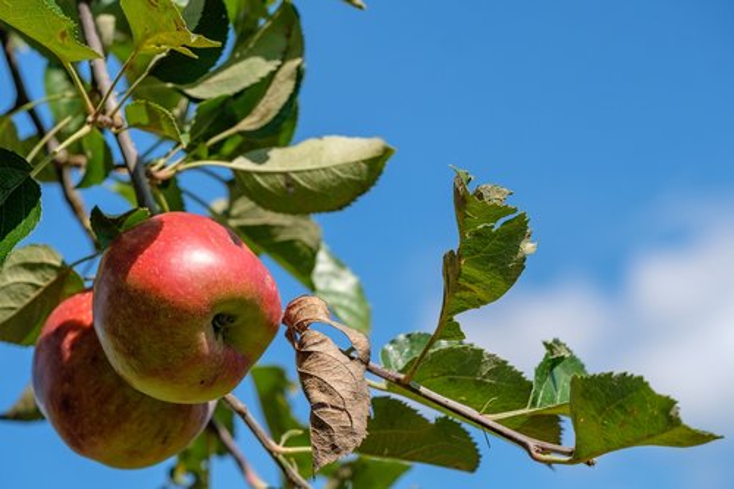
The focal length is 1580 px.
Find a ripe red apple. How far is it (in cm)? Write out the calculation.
Location: (184, 307)
Endpoints: (137, 225), (229, 391)
Size in pixels = √((229 − 137)² + (391 − 225)²) = 190 px
True size ≈ 7.2 cm
Distance = focal length × true size / size in pixels = 1580 × 7.2 / 190 = 59.9 cm
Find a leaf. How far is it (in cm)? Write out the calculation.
Location: (310, 174)
Endpoints: (193, 165), (386, 162)
Size in pixels = √((386 − 193)² + (165 − 162)²) = 193 px
True size ≈ 8.8 cm
Distance = focal length × true size / size in pixels = 1580 × 8.8 / 193 = 72.0 cm
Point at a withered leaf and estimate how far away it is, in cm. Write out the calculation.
Location: (333, 388)
Endpoints: (319, 300), (339, 457)
Size in pixels = √((339 − 319)² + (457 − 300)²) = 158 px
True size ≈ 5.6 cm
Distance = focal length × true size / size in pixels = 1580 × 5.6 / 158 = 56.0 cm
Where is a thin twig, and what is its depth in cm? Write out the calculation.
Location: (477, 419)
Endpoints: (367, 364), (567, 461)
Size in pixels = √((567 − 367)² + (461 − 364)²) = 222 px
True size ≈ 8.1 cm
Distance = focal length × true size / size in pixels = 1580 × 8.1 / 222 = 57.6 cm
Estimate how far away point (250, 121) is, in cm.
73.9
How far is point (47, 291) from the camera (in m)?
0.72
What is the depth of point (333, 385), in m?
0.56
